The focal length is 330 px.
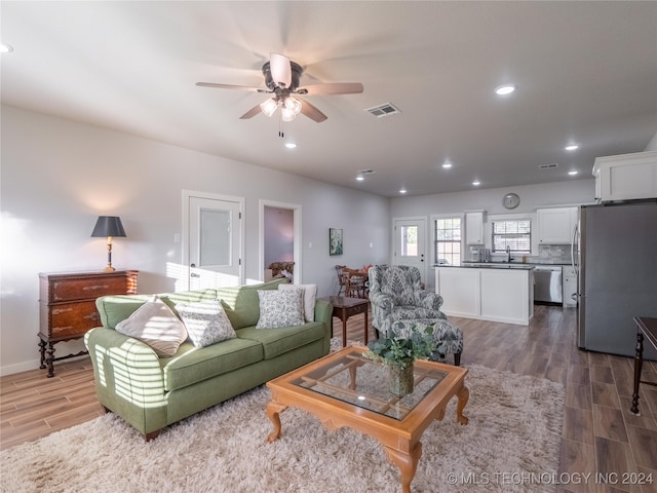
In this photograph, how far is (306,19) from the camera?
2.00 metres

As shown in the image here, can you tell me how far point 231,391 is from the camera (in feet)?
8.51

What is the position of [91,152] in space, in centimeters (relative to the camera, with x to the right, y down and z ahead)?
(-272, -108, 383)

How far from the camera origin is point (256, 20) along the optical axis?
6.61 feet

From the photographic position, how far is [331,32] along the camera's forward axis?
6.95ft

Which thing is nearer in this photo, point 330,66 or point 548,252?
point 330,66

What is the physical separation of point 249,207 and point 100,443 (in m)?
3.92

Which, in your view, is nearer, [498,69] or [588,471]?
[588,471]

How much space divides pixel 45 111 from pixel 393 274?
4217 millimetres

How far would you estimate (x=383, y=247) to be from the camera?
9.31m

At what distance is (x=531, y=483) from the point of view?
1.78 meters

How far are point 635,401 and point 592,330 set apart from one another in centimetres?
165

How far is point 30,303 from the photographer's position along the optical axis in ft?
11.3

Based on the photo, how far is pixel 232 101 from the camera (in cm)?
315

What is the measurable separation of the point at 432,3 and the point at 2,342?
15.4 ft

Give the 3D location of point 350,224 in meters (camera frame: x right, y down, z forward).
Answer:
(0.53, -0.53, 7.95)

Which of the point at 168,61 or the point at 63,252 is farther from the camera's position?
the point at 63,252

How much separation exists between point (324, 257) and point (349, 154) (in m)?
2.70

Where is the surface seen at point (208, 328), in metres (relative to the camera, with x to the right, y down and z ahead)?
(-0.98, 0.67, 2.74)

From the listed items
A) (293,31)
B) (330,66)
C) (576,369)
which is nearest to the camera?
(293,31)

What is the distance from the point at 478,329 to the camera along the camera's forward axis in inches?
194

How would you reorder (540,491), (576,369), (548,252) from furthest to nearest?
1. (548,252)
2. (576,369)
3. (540,491)

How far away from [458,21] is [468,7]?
12 centimetres
